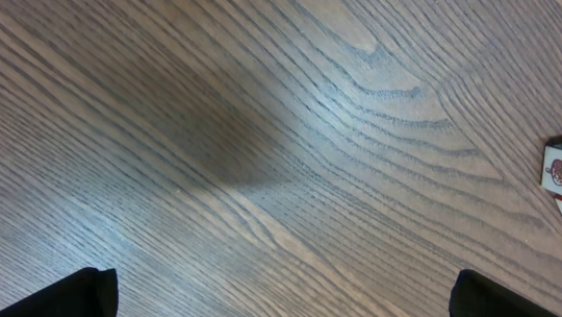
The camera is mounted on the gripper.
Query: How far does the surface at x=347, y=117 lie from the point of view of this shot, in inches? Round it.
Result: About 8 in
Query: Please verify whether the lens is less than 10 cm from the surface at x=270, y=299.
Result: No
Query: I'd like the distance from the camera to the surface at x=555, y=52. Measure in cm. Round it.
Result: About 22 cm
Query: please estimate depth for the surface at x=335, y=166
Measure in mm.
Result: About 222 mm
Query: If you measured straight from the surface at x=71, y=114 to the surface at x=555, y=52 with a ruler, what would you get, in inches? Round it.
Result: About 12 in
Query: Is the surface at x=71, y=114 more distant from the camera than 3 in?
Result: Yes
